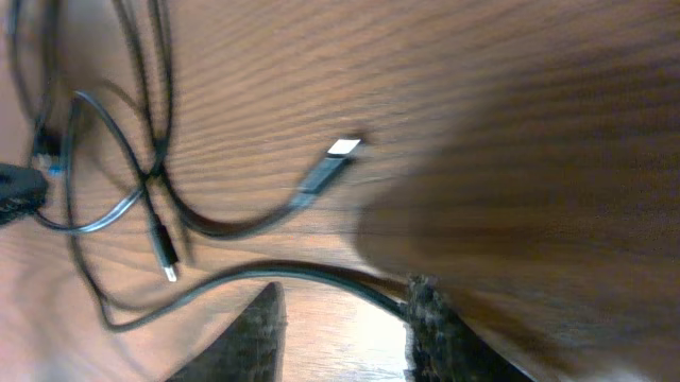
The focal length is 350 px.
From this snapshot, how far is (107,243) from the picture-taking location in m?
0.224

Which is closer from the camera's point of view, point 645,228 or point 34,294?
point 645,228

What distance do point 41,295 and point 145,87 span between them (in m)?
0.258

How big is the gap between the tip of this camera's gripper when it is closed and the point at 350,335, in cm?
3.3

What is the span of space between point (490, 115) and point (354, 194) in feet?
0.157

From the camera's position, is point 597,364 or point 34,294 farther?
point 34,294

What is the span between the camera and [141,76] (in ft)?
0.599

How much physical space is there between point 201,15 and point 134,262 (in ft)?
0.482

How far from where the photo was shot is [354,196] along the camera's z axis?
11.6cm

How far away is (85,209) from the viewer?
0.780 ft

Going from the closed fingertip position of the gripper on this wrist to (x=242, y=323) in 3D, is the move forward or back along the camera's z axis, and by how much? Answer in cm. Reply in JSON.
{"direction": "back", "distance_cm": 2.2}

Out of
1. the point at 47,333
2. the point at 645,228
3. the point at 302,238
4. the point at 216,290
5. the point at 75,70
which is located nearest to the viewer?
the point at 645,228

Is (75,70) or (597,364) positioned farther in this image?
(75,70)

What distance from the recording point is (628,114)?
7.5 centimetres

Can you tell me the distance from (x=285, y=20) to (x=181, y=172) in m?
0.091

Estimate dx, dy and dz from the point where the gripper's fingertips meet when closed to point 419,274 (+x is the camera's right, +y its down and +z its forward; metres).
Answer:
(0.025, -0.009, 0.011)

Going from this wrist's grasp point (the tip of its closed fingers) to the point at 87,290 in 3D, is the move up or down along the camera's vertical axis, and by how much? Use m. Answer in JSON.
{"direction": "down", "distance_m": 0.039}

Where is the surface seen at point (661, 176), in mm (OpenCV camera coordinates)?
(69, -3, 73)

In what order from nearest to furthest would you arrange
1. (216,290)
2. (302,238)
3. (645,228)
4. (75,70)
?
(645,228) → (302,238) → (216,290) → (75,70)

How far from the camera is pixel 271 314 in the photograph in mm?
77

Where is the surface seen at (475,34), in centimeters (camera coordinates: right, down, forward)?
(3.7, -4.1, 9.1)

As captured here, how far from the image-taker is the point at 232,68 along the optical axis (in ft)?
0.470

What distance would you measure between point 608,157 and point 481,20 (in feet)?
0.149

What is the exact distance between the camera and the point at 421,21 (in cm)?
9.8

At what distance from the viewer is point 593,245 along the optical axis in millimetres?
81

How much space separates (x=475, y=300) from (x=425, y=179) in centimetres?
3.7

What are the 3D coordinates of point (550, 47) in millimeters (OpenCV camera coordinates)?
(51, -34, 82)
